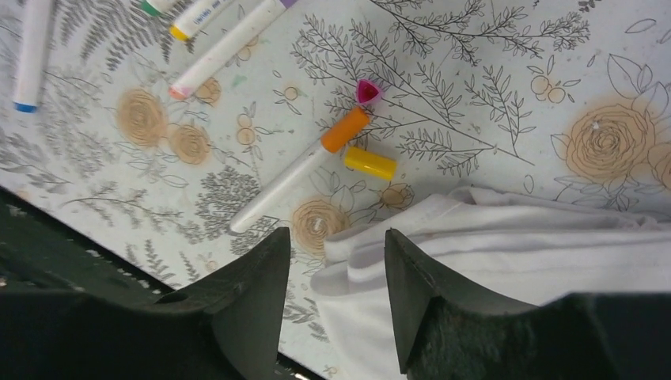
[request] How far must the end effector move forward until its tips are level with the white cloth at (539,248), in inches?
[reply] roughly 0.4 inches
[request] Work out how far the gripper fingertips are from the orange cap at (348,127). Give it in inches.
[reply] roughly 3.1 inches
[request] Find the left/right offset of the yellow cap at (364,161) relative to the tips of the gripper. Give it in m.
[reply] right by 0.016 meters
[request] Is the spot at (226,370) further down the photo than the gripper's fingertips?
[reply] yes
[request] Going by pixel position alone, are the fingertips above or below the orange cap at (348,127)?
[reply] below
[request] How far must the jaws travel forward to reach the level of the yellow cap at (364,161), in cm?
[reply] roughly 6.2 centimeters
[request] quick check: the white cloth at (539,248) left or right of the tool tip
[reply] right
